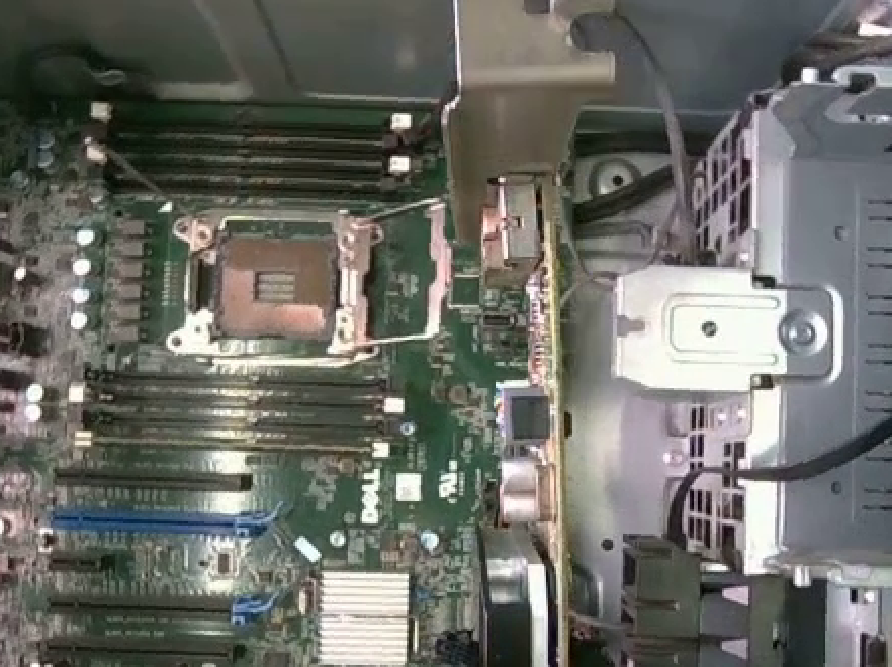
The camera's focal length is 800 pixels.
estimated width of the square processor at column 274, row 279 (mm): 57
viewer distance to the square processor at column 274, row 279 (mm): 388
